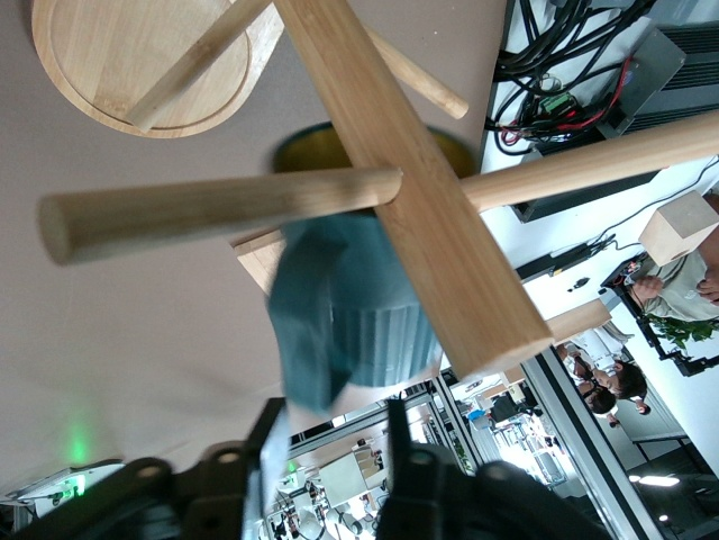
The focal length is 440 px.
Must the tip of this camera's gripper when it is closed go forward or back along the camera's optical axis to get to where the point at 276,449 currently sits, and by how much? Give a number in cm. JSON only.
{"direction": "back", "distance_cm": 2.3}

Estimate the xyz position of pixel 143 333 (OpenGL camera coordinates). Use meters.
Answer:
(-0.310, -0.083, -0.610)

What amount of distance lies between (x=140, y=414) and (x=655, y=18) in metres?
1.032

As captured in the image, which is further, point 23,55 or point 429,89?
point 23,55

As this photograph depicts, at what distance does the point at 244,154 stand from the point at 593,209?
749 millimetres

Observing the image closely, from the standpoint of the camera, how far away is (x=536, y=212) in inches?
25.36

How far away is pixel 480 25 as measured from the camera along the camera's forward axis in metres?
0.378

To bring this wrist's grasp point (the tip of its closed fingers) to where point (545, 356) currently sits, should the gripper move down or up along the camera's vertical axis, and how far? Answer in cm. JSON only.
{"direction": "down", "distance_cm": 4.2}

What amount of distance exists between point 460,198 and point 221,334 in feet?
2.167

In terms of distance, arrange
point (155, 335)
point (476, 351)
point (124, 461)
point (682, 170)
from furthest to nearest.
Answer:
point (124, 461) → point (682, 170) → point (155, 335) → point (476, 351)

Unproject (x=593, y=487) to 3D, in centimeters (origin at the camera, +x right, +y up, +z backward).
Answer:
(26.5, -24.4, -49.6)

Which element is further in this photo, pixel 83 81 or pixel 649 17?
pixel 649 17

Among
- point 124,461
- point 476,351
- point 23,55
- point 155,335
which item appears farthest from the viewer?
point 124,461

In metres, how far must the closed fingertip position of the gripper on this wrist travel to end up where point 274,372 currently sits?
0.849

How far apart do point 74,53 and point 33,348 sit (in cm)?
42.2

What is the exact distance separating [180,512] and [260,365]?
82.0 centimetres

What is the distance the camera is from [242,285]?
0.600 metres

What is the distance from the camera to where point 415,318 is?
137mm

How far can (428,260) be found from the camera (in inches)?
4.14

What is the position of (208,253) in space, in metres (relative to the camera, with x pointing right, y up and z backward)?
(-0.181, 0.025, -0.510)

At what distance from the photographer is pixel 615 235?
109.1 centimetres

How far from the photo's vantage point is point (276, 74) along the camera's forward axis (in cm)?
34.5

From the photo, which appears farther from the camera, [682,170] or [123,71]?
[682,170]

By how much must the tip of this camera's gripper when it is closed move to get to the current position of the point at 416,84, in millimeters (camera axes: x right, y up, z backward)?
(35, 150, -36)

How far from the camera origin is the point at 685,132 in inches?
3.73

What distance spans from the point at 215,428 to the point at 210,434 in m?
0.057

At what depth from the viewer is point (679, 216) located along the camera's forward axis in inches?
40.05
